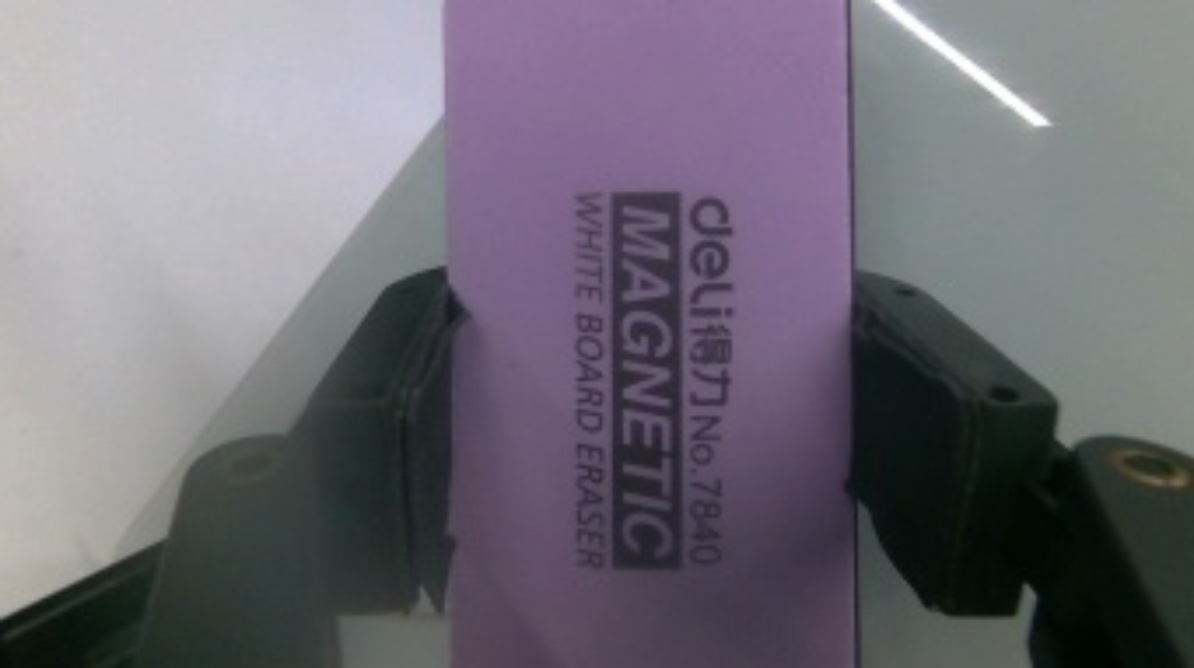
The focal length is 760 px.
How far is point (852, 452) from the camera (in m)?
0.081
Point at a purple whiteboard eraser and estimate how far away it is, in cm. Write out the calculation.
Pixel: (653, 519)
Edge pixels: (472, 316), (850, 314)
Size in pixels = sqrt((850 - 472)^2 + (316 - 314)^2) = 378 px
Physical size ≈ 4.0 cm
Distance from the camera = focal length * physical size / size in pixels = 760 * 4.0 / 378 = 8.0 cm
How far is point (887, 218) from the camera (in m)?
0.127
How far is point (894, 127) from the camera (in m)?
0.127
